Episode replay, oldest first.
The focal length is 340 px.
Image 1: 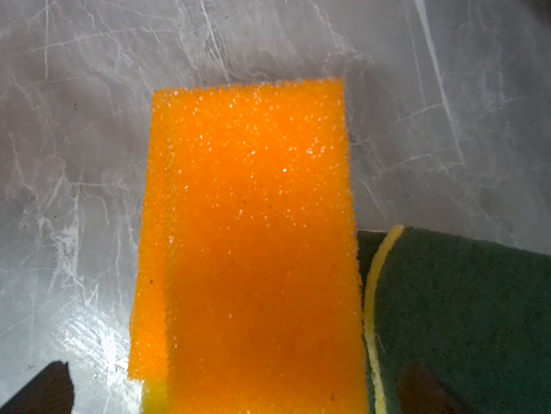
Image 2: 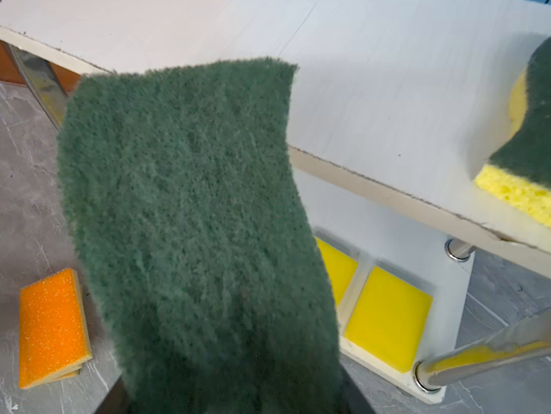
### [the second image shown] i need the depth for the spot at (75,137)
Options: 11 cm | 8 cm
8 cm

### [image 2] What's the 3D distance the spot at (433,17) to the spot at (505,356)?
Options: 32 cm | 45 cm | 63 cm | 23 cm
23 cm

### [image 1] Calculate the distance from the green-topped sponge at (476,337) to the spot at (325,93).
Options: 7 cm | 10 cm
10 cm

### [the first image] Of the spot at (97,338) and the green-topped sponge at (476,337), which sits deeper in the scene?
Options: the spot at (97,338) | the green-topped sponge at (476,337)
the spot at (97,338)

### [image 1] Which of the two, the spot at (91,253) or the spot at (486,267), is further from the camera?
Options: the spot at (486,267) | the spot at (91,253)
the spot at (91,253)

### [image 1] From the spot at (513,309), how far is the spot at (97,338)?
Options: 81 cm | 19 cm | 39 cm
19 cm

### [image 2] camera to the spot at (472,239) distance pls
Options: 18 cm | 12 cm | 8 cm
18 cm

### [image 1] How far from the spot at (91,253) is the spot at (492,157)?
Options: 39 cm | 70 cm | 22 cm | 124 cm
22 cm

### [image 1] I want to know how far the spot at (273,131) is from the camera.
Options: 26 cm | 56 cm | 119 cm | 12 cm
12 cm

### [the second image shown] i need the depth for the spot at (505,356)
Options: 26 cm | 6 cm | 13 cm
26 cm

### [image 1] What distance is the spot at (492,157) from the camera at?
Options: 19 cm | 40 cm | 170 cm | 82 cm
19 cm

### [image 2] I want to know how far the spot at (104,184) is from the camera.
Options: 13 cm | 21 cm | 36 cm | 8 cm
8 cm

